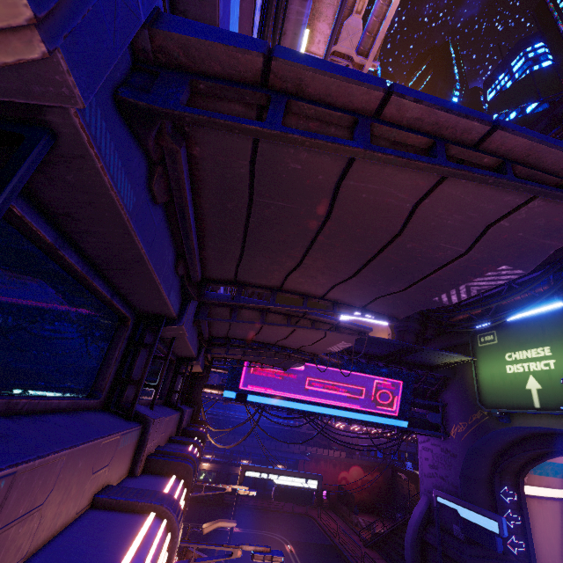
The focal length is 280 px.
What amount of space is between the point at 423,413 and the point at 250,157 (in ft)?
87.6

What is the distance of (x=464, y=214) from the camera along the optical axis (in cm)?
288

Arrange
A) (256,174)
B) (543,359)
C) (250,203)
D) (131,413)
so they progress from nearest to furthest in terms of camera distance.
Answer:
(256,174) → (250,203) → (131,413) → (543,359)

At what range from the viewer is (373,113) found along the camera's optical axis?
2.10 m

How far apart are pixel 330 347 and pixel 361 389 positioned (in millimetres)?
14449

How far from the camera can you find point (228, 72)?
6.23 feet

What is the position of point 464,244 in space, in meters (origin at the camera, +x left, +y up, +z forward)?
(-2.14, 0.44, 3.30)

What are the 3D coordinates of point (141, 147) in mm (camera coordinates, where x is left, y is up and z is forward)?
(1091, 1043, 2189)

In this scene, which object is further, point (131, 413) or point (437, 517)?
point (437, 517)

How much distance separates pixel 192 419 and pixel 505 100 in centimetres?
10421

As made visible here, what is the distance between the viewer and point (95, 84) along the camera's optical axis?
1.31 meters

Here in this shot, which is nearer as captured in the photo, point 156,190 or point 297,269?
point 156,190

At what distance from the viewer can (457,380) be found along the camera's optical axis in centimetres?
2241

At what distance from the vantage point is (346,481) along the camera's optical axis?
129ft

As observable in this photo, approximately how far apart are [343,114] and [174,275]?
3.10 meters

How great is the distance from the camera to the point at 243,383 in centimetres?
1992

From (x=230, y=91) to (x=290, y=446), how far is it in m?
45.0

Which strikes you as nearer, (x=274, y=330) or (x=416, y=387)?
(x=274, y=330)

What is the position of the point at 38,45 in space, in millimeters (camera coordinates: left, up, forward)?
(699, 678, 809)

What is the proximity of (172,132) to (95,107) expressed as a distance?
68 centimetres

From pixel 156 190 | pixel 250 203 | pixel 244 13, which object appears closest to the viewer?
pixel 156 190

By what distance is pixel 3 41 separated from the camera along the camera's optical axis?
760 millimetres

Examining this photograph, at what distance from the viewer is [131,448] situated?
3.91 metres
